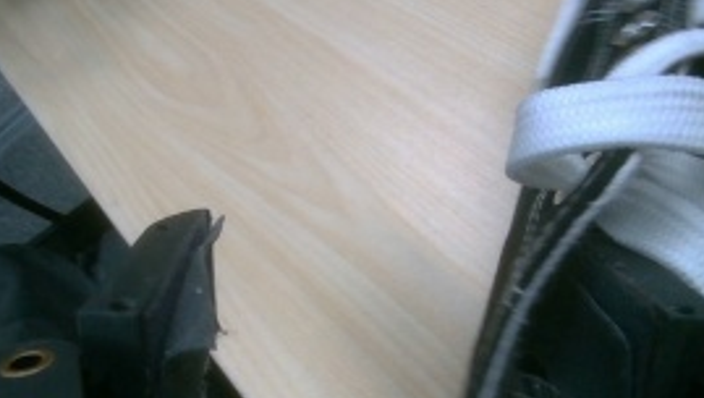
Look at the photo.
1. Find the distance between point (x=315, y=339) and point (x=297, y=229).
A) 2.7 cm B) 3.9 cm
B
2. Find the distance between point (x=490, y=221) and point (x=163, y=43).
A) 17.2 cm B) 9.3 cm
A
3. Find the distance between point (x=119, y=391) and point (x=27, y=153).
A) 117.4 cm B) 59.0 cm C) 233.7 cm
A
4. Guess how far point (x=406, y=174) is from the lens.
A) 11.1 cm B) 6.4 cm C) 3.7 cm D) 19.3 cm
D
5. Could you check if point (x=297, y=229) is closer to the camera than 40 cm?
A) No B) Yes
B
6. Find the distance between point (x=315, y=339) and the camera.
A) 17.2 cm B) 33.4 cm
A
